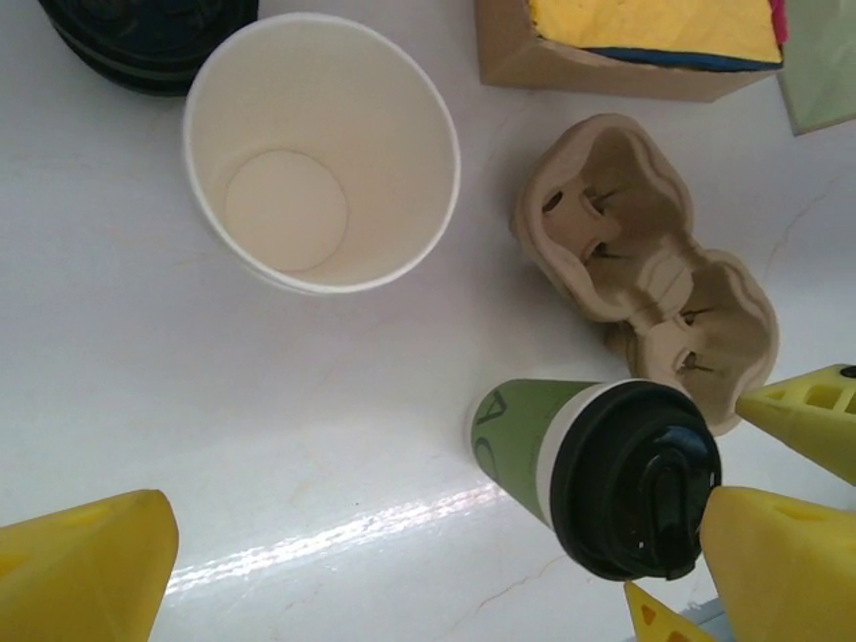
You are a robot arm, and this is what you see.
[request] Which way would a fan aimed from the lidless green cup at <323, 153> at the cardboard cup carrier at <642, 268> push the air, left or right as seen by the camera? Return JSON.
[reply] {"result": "right"}
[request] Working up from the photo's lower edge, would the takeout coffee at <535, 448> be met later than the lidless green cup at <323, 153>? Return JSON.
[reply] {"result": "no"}
